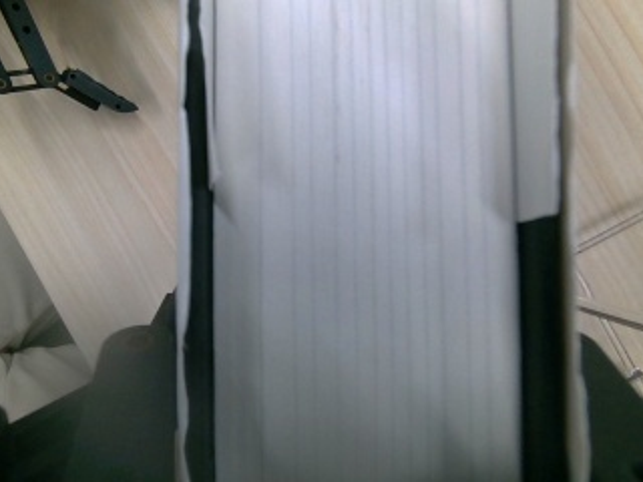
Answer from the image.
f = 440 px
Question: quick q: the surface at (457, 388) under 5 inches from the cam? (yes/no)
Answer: yes

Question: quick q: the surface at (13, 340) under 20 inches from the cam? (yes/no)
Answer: yes

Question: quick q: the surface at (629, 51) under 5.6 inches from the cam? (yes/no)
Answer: no

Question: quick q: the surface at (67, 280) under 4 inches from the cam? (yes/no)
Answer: no

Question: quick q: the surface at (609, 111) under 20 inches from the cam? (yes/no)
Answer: yes

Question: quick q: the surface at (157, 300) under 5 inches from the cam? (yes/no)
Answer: no

